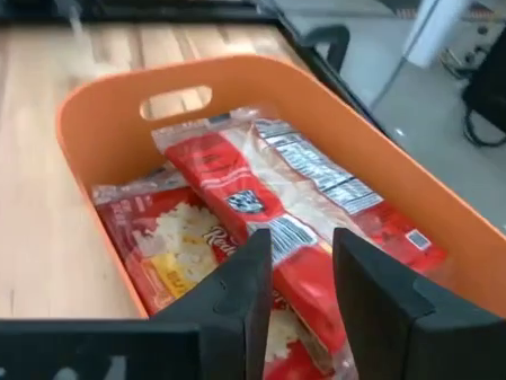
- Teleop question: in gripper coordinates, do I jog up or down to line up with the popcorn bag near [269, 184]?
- down
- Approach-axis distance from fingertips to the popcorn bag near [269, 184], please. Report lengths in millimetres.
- 121 mm
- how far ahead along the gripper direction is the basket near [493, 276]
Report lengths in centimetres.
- 8.1 cm
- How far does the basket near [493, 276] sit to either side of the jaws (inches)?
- right by 4.6 in
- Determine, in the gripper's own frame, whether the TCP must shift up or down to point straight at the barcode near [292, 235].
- down
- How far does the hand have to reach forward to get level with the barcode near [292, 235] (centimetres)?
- 8.6 cm
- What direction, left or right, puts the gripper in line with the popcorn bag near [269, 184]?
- left
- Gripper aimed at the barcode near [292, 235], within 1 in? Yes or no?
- no
